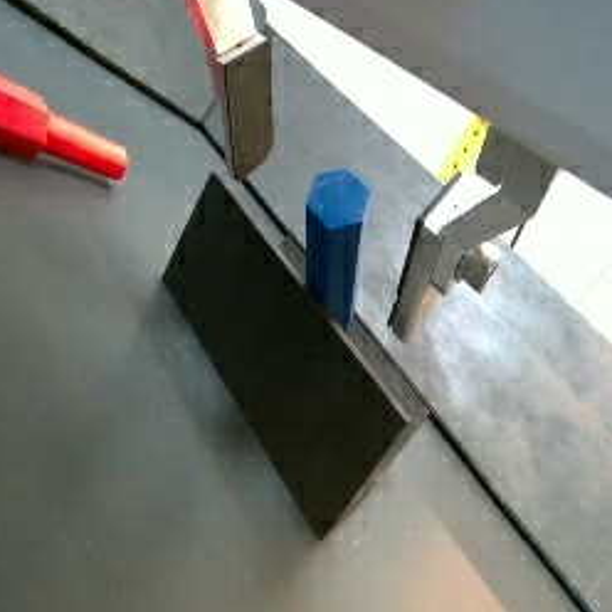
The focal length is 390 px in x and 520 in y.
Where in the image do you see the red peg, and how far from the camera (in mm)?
[55, 129], 180 mm

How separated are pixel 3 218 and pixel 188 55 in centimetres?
39.5

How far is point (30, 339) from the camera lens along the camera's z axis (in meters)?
0.114

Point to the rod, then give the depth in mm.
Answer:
[336,240], 132 mm

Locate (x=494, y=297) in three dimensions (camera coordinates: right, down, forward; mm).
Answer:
(198, -7, 409)

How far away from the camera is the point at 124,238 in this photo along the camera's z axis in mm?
192

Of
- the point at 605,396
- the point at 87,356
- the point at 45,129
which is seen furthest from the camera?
the point at 605,396

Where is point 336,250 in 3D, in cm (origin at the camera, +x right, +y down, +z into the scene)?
(1.1, -1.5, 13.6)

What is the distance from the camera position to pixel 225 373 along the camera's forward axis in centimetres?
17.0

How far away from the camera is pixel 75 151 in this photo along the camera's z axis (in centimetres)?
19.0

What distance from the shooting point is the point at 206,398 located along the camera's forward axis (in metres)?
0.154

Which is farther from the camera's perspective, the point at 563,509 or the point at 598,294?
the point at 598,294

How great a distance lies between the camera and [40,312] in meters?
0.123

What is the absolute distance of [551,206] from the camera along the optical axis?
505 mm

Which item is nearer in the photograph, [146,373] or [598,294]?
[146,373]

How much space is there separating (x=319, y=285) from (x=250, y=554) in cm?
7.5

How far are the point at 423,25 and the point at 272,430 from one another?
121 mm

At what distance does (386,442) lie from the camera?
0.136 m

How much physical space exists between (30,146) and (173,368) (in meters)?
0.105
